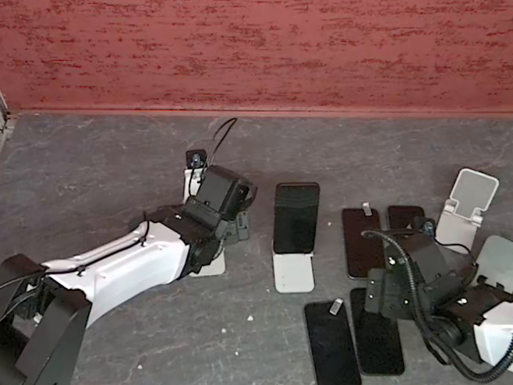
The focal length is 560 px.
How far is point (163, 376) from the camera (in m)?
0.879
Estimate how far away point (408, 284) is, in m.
0.690
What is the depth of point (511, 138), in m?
1.208
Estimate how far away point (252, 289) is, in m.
0.979
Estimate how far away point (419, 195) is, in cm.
110.3
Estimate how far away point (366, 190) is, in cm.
111.0
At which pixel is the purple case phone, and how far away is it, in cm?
(336, 358), 89.1 cm
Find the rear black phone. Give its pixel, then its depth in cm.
(295, 209), 91.8 cm
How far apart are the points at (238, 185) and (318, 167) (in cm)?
43.2
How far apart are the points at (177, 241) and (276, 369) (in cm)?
35.6
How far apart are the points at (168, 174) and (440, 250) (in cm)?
53.6
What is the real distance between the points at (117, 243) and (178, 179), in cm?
52.5
